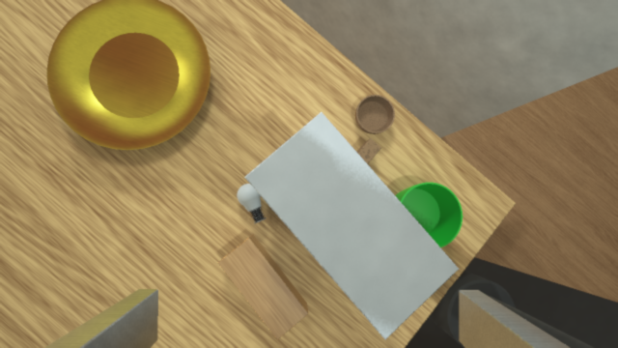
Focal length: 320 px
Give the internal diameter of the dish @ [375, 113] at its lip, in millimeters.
47

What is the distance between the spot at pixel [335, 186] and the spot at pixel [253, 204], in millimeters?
197

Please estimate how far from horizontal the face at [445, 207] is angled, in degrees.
83

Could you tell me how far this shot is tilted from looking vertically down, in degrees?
6

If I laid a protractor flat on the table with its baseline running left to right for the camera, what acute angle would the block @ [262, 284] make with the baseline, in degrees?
52

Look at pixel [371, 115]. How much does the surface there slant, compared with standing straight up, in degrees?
90

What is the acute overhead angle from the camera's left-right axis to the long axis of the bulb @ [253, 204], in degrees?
66

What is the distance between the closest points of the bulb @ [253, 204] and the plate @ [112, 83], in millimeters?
101

